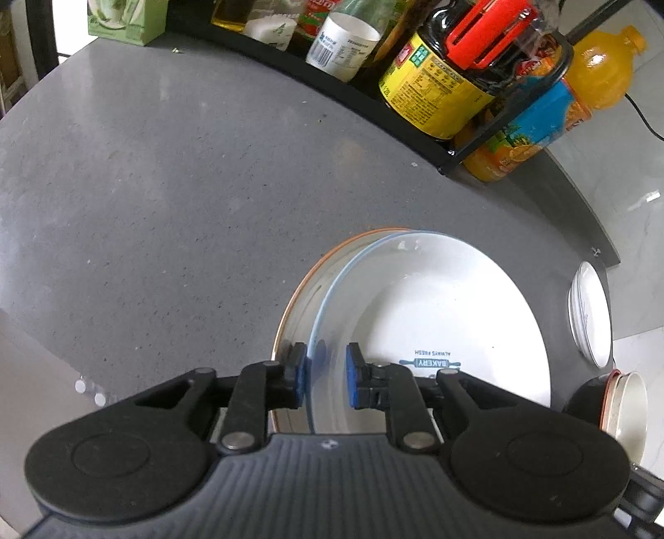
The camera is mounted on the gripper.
[request] the surface at (x=321, y=127) further than 56 cm from cam
[reply] no
[request] please estimate depth for the surface at (x=391, y=488)
Answer in cm.
[reply] approximately 4.5 cm
[request] Would the surface at (x=371, y=302) be more than 25 cm from the camera in this shot?
[reply] no
[request] Find the depth of the surface at (x=344, y=82). Answer in cm.
[reply] approximately 25.7 cm
